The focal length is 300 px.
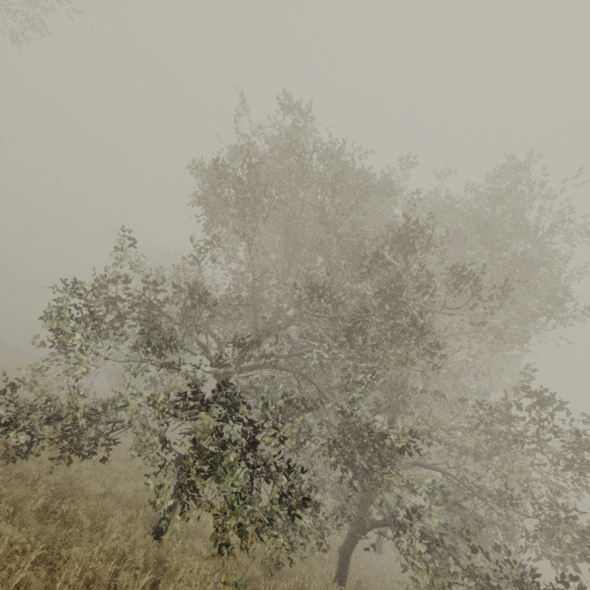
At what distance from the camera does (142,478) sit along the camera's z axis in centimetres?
1213

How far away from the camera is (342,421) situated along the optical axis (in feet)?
21.7

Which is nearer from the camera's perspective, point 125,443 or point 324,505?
point 324,505

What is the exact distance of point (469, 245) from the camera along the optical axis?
10625mm

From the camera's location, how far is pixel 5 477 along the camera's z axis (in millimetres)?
7949

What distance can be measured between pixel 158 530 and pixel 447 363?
497 inches

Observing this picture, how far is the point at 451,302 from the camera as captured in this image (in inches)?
485

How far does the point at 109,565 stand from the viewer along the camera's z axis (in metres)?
5.66

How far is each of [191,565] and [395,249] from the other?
9165mm

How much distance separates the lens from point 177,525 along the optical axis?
6.08 m

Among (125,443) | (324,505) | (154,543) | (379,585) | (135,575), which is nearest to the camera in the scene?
(135,575)

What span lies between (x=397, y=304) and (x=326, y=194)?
4.19 metres

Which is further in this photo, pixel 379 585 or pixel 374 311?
pixel 379 585

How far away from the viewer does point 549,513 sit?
814 cm

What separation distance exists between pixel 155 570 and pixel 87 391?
496 cm

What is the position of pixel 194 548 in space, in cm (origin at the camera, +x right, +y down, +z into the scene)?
(-277, 703, 816)

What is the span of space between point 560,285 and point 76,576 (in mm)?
14557

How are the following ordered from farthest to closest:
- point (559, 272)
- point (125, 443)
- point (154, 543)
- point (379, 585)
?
point (125, 443) → point (379, 585) → point (559, 272) → point (154, 543)

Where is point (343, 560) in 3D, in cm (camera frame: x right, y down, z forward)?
(160, 874, 973)

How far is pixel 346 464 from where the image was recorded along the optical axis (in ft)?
27.4

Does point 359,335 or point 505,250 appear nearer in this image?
point 359,335

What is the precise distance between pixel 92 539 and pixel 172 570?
2.12 m
